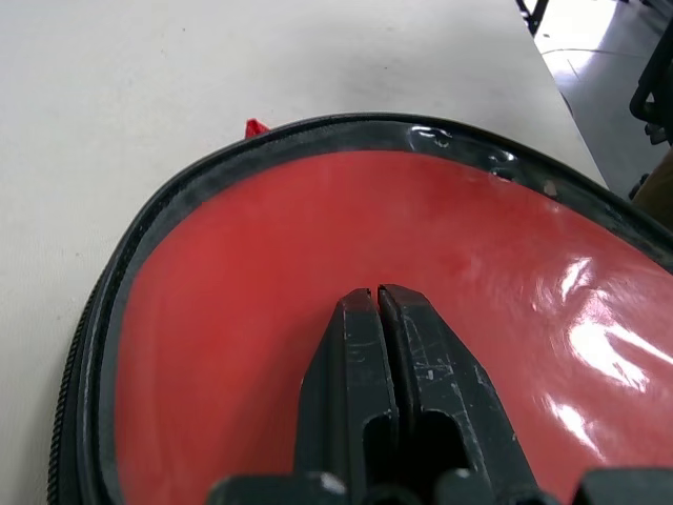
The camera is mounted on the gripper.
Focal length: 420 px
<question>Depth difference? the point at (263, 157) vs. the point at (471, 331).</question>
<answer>3.1 centimeters</answer>
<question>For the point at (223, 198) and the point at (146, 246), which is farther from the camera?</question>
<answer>The point at (223, 198)</answer>
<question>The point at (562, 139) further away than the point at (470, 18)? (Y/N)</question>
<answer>N</answer>
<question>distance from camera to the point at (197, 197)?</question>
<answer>12.9 centimeters</answer>
